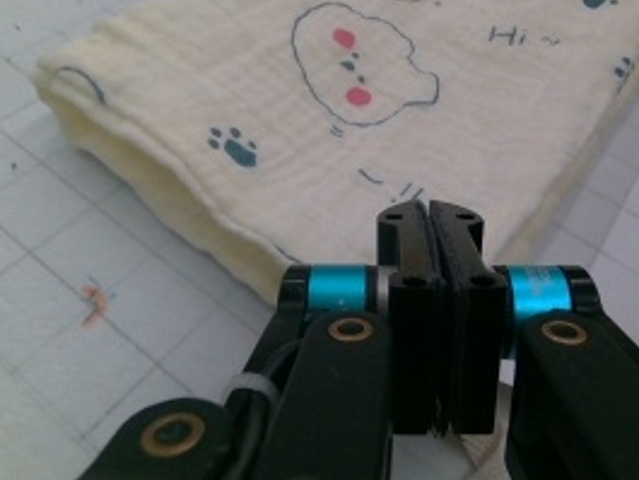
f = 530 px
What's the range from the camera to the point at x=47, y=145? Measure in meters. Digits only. 0.163
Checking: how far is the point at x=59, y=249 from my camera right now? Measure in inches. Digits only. 5.6
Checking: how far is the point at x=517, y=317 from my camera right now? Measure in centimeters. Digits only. 7.6
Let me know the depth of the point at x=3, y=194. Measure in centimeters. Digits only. 15.3
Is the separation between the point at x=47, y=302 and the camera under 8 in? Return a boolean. True
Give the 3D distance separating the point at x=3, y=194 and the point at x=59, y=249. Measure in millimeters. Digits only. 27
